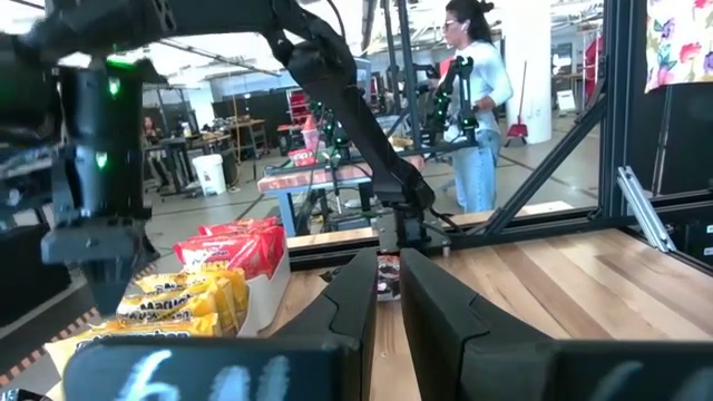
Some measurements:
* **sideways offset of the packet at (202, 326) from fingertips:** 166 mm to the left.
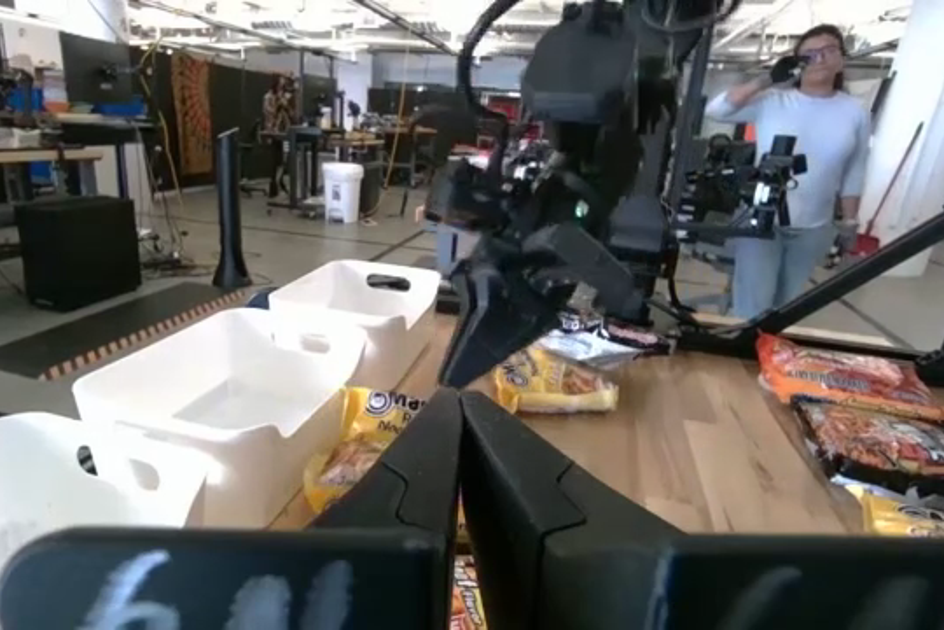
* **sideways offset of the yellow packet at (542, 385) from fingertips:** 110 mm to the right.
